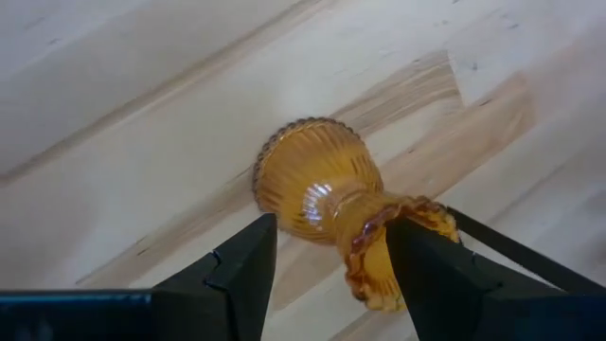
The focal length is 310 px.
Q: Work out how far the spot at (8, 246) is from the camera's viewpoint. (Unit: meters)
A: Close to 0.144 m.
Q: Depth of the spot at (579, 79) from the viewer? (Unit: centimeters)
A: The depth is 21.8 cm.
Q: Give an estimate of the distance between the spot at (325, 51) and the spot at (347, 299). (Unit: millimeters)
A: Straight line: 161 mm.
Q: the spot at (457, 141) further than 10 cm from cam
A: yep
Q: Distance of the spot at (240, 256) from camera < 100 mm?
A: yep
